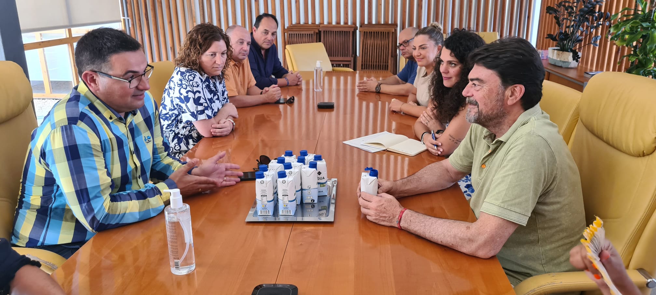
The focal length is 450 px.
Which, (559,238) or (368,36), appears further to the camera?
(368,36)

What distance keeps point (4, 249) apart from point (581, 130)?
203 centimetres

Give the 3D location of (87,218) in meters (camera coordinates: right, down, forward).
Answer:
(-0.77, 0.23, 1.45)

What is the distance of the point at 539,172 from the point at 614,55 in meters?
4.62

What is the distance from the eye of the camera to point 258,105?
3504 millimetres

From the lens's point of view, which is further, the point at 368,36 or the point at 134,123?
the point at 368,36

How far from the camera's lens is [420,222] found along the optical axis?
147 centimetres

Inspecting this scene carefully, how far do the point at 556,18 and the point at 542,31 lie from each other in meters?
1.99

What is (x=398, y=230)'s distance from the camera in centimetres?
151

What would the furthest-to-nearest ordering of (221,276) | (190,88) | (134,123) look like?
(190,88), (134,123), (221,276)

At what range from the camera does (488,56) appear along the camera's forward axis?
5.31 feet

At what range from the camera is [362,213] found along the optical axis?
162cm

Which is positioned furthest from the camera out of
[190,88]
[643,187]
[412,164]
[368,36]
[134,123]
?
[368,36]

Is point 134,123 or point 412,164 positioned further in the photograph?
point 412,164

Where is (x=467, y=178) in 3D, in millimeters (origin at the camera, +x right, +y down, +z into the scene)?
(763, 171, 2471)

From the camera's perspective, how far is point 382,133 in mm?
2660

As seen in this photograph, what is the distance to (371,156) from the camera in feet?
7.47

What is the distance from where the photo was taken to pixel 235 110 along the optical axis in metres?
2.95

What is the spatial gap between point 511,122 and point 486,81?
0.17 meters

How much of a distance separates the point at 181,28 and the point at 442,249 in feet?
23.1

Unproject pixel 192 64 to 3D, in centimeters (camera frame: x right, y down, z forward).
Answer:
(-83, -51, 278)

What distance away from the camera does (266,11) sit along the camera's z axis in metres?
7.29

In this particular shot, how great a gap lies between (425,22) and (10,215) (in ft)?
21.5
